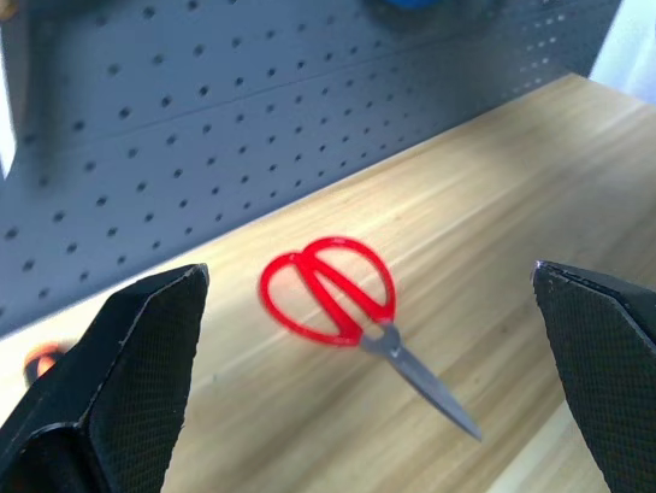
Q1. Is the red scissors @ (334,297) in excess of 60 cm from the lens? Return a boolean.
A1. false

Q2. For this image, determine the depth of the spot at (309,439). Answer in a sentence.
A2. By my estimate, the spot at (309,439) is 25.3 cm from the camera.

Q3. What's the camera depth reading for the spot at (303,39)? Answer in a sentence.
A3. By my estimate, the spot at (303,39) is 30.8 cm from the camera.

